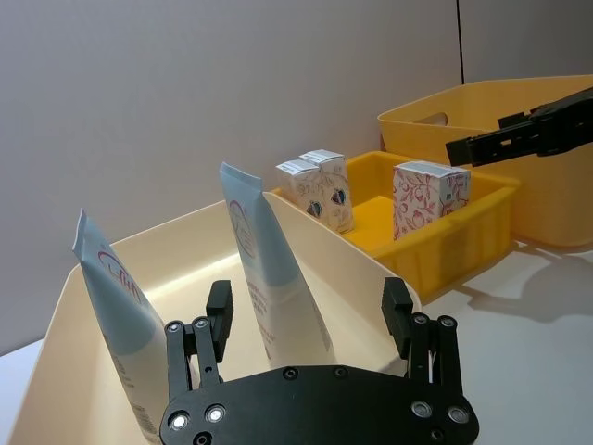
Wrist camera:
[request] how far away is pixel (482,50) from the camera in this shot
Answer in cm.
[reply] It's roughly 56.9 cm from the lens.
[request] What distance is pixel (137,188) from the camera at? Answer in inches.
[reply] Around 17.2 in.
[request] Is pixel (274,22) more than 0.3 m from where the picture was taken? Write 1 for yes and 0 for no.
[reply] 1
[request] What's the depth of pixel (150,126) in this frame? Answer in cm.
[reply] Roughly 42.2 cm.
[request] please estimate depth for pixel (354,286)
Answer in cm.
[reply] Roughly 31.0 cm.
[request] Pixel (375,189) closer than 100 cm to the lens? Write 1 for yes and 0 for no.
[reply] 1
